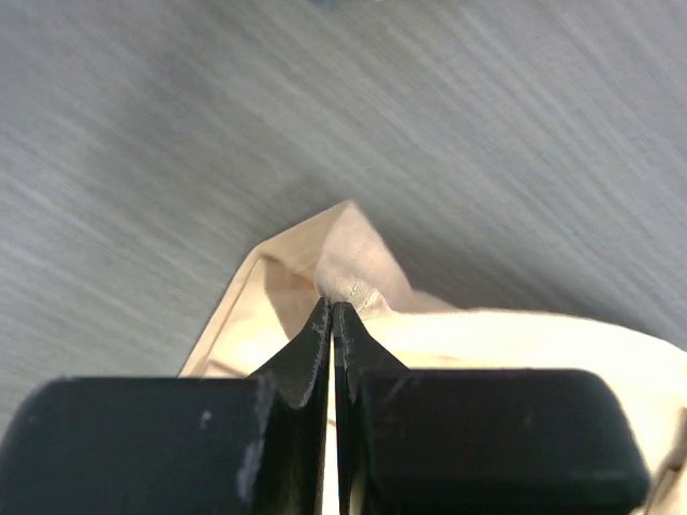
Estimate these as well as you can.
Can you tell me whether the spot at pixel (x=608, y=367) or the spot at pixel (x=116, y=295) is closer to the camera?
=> spot at pixel (x=116, y=295)
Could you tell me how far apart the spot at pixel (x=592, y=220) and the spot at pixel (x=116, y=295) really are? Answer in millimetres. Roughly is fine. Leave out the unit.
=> 305
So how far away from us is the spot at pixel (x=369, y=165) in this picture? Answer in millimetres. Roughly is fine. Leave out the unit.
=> 240
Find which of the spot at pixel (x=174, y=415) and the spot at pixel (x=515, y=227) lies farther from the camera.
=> spot at pixel (x=515, y=227)
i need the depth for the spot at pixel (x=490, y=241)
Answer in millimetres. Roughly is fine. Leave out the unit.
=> 273
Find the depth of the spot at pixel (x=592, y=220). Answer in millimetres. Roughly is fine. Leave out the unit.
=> 294
